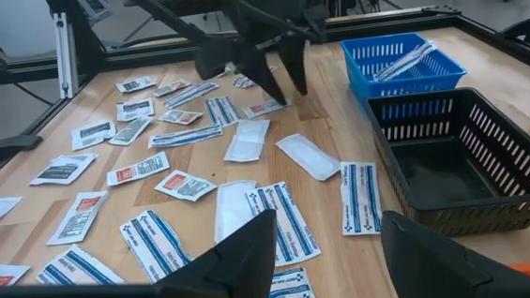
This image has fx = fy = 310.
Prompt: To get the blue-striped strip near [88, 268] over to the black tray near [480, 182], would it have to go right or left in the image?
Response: Right.

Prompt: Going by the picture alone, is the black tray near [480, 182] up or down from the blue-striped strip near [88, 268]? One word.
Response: Up.

